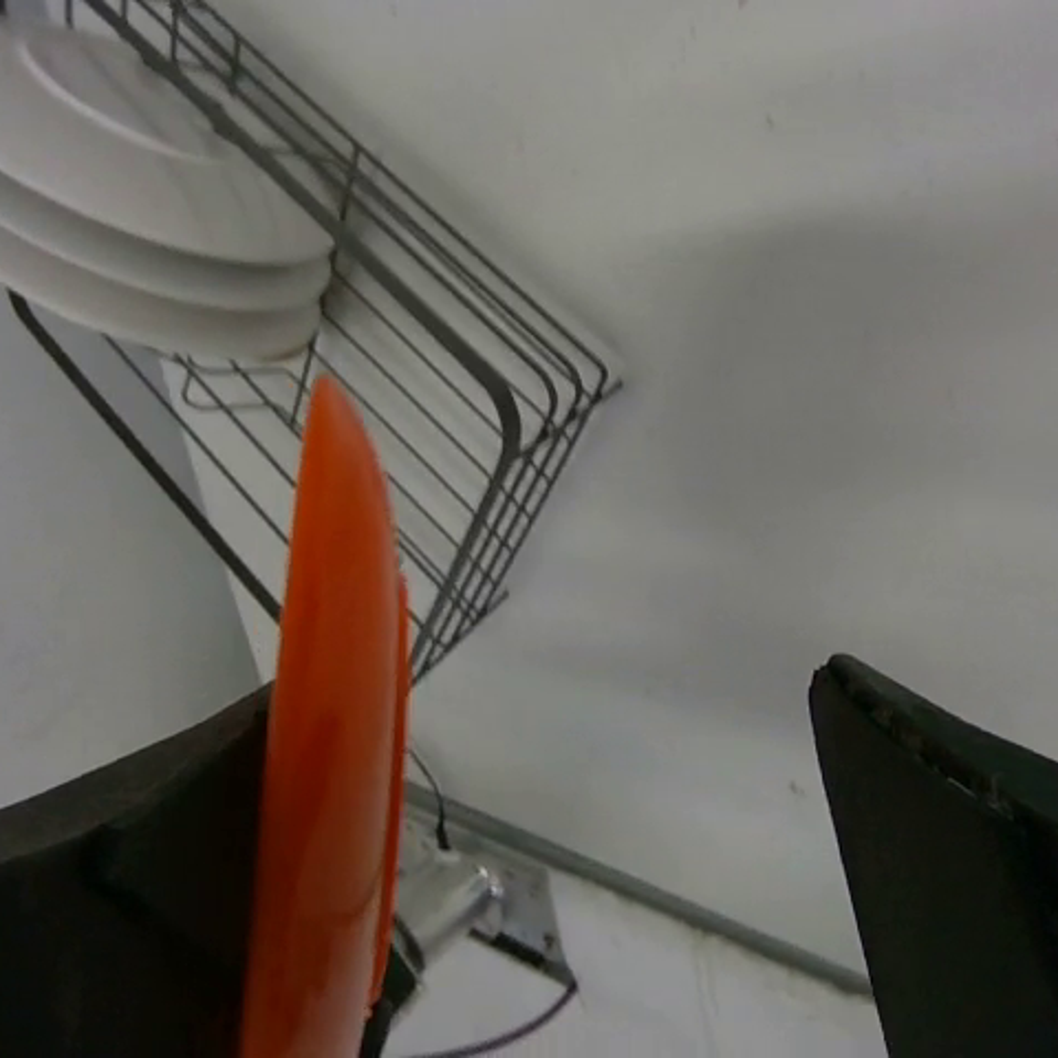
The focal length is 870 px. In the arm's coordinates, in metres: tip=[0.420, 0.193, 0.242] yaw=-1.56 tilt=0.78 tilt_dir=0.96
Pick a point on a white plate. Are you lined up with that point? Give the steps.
White plate: at (98, 303)
Where the gripper would land if lowered straight down: (987, 385)
Offset right in the picture ≈ -0.337 m
Offset up in the picture ≈ 0.022 m
Picture right, in the arm's axes = (cos(yaw), sin(yaw)) = (cos(-1.56), sin(-1.56)) = (0.011, -1.000)
Picture up, in the arm's axes = (-sin(yaw), cos(yaw)) = (1.000, 0.011)
Move = offset right · picture right + offset up · picture up = -0.337 · (0.011, -1.000) + 0.022 · (1.000, 0.011) = (0.018, 0.337) m
Target = tip + move = (0.420, 0.193) + (0.018, 0.337) = (0.438, 0.530) m
Distance to move = √(0.018² + 0.337²) = 0.337 m
Lined up (within 0.02 m)? 0.337 ≥ 0.02, so no
